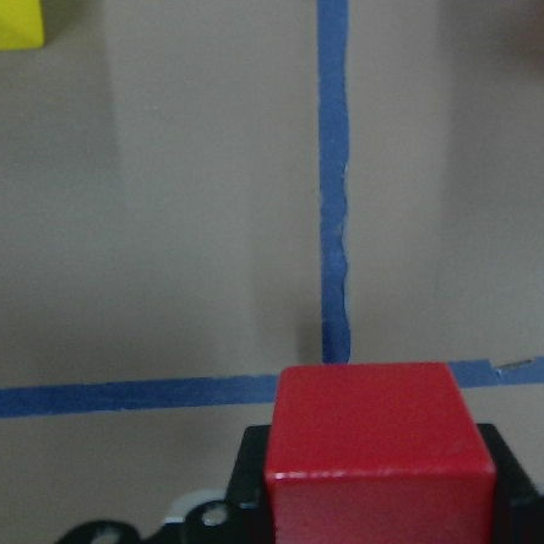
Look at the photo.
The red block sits 0.033 m from the gripper's fingertips.
